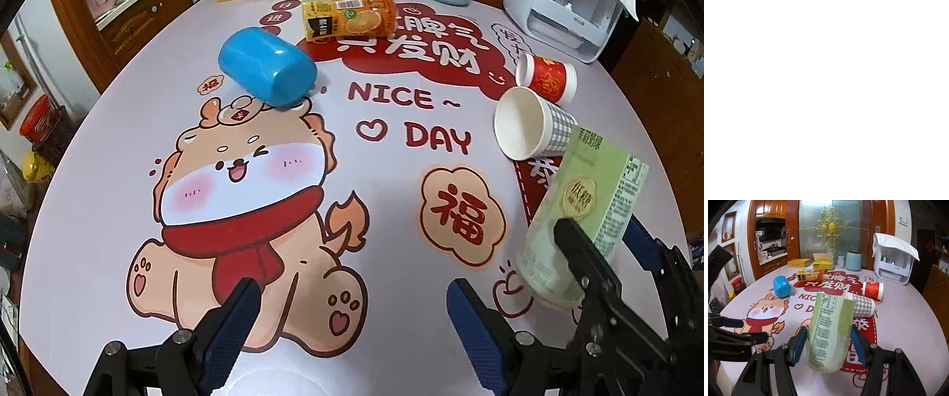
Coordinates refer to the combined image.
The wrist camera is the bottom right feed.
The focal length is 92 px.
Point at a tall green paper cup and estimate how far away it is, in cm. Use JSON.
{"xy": [830, 333], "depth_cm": 9.6}
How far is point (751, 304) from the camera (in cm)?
29.5
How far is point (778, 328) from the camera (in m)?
0.217
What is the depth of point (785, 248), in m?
1.636
